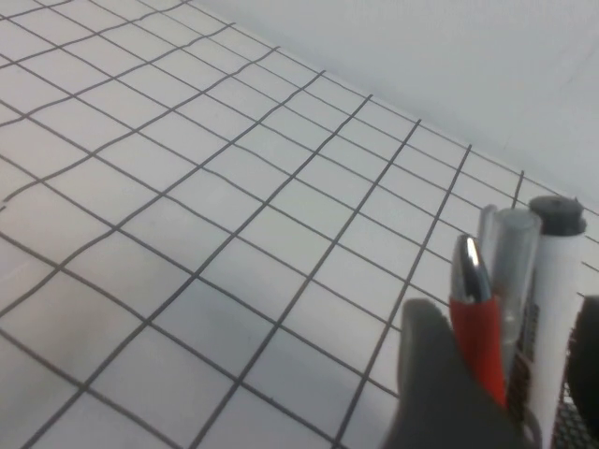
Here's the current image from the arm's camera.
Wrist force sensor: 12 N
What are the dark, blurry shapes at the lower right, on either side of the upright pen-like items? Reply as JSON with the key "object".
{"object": "gripper fingers"}
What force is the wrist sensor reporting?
The wrist sensor is reporting 12 N.
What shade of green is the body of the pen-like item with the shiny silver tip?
It's red, not green.
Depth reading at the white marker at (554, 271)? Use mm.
146
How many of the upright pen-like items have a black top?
One of them has a black top.
